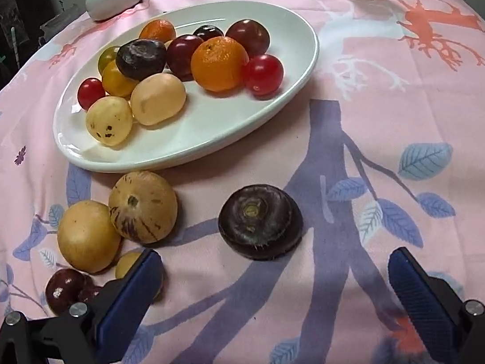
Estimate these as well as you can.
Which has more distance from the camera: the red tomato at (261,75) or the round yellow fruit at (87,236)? The red tomato.
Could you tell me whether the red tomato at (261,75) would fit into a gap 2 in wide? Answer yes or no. Yes.
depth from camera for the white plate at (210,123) 0.196 m.
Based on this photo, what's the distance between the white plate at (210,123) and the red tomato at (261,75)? 0.052 m.
